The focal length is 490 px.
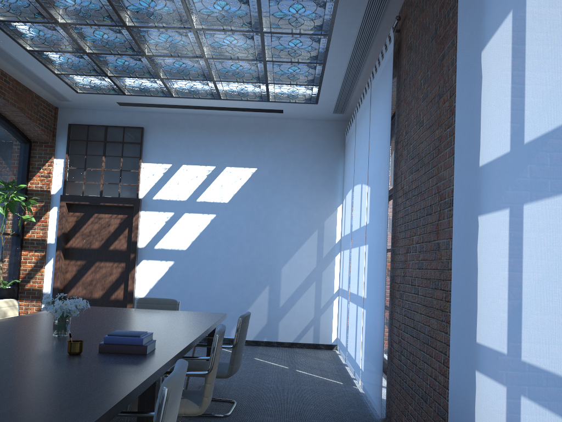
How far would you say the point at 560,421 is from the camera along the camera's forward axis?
163 cm

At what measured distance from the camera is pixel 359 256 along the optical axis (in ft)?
20.6

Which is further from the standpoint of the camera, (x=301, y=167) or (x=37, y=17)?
(x=301, y=167)

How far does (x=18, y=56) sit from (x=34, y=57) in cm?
19

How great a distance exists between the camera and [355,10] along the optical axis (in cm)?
493

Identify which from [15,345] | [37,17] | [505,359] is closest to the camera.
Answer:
[505,359]

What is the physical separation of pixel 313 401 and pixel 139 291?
4.44m

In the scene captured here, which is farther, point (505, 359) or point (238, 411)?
point (238, 411)

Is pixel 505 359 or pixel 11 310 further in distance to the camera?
pixel 11 310

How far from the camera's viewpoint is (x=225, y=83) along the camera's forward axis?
281 inches

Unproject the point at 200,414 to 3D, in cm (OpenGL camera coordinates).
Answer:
(-55, -125, -332)

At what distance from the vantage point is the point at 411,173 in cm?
409

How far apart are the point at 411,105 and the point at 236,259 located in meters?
4.91

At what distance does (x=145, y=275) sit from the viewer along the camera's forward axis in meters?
8.45

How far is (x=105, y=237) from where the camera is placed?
8.56m

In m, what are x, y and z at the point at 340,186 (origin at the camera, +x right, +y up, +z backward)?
(1.05, 0.77, -8.53)

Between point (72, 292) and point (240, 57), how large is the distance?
200 inches

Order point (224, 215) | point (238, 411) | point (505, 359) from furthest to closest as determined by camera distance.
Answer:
point (224, 215) → point (238, 411) → point (505, 359)

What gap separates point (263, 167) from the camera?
8.57 metres

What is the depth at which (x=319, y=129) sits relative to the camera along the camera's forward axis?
8.61 metres

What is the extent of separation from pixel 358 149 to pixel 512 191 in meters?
4.84

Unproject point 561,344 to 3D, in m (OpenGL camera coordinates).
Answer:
(0.95, -0.39, -1.65)

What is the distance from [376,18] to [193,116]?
4422mm
